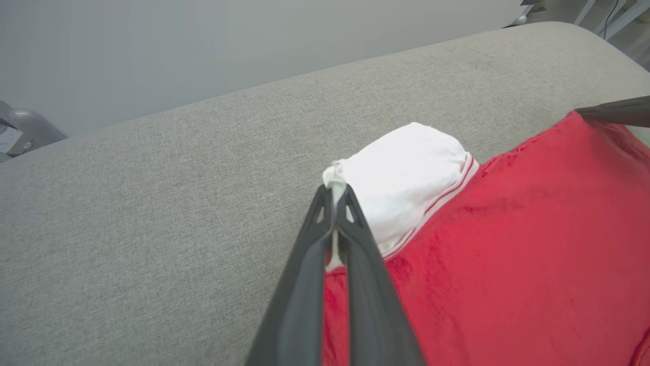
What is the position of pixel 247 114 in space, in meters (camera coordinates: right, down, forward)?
(-0.082, -0.064, 0.266)

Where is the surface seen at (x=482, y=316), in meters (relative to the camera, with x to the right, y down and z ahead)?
(0.116, 0.105, 0.176)

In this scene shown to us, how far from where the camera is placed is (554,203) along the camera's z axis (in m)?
0.227

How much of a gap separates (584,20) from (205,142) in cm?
156.3

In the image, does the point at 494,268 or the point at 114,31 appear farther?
the point at 114,31

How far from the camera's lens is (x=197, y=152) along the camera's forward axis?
233 millimetres

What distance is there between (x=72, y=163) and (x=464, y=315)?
0.363m

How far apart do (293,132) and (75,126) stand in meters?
0.490

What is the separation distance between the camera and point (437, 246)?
0.650ft

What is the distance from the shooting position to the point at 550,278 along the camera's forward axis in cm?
19.3

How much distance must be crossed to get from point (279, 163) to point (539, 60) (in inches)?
16.55

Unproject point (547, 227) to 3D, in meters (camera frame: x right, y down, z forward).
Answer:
(0.200, 0.049, 0.215)

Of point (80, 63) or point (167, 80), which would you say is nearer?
point (80, 63)

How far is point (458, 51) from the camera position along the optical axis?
1.198 feet

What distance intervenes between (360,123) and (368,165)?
0.432 ft

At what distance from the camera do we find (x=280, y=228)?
19.9 centimetres

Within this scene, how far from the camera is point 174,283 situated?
6.88 inches

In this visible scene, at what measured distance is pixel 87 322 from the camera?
16.0cm

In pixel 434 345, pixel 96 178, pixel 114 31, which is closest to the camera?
pixel 434 345

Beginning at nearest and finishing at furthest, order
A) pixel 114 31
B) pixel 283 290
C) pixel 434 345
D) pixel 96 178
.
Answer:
pixel 283 290 → pixel 434 345 → pixel 96 178 → pixel 114 31

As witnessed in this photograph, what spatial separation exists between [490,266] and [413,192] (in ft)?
0.383

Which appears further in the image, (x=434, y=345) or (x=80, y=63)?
(x=80, y=63)

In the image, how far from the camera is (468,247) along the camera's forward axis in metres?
0.200
